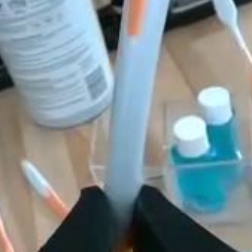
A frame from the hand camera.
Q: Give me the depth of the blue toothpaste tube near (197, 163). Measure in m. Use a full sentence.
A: Relative to the camera, the blue toothpaste tube near (197, 163) sits at a depth of 0.35 meters.
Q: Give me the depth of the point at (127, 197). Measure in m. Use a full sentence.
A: Relative to the camera, the point at (127, 197) sits at a depth of 0.10 meters.
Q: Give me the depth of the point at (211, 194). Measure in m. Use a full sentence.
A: Relative to the camera, the point at (211, 194) sits at a depth of 0.39 meters.
